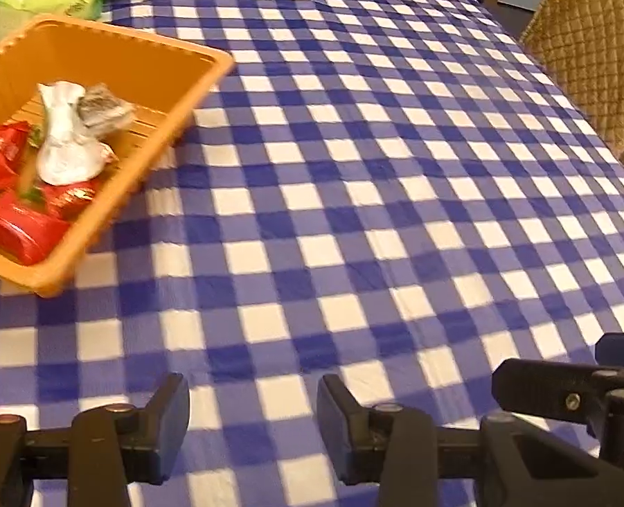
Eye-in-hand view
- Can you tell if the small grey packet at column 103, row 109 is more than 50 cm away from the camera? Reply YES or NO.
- NO
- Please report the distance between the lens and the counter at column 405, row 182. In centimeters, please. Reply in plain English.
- In camera coordinates, the counter at column 405, row 182 has a depth of 45.3 cm.
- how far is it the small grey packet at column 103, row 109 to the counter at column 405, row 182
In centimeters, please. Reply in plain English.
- Measured in 3D, the distance from the small grey packet at column 103, row 109 to the counter at column 405, row 182 is 26.6 cm.
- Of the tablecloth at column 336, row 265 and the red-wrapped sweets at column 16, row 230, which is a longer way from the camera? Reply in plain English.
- Depth comparison of the tablecloth at column 336, row 265 and the red-wrapped sweets at column 16, row 230: the farther is the tablecloth.
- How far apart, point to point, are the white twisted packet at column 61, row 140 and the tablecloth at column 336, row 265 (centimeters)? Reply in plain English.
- The distance of the white twisted packet at column 61, row 140 from the tablecloth at column 336, row 265 is about 23.0 cm.
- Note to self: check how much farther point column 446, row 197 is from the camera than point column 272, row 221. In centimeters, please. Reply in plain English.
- Compared with point column 272, row 221, point column 446, row 197 is farther from the lens by 6.4 cm.
